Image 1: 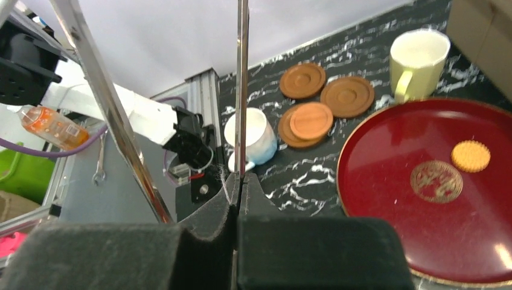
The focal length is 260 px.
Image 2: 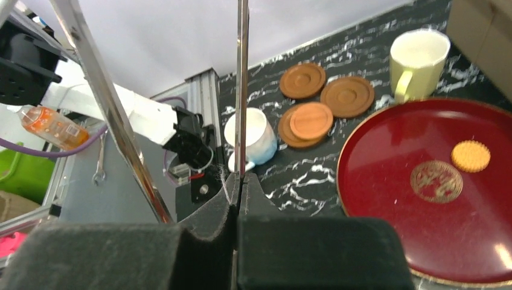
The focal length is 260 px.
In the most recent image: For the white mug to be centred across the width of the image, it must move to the left.
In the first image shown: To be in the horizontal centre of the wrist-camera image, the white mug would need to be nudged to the left.
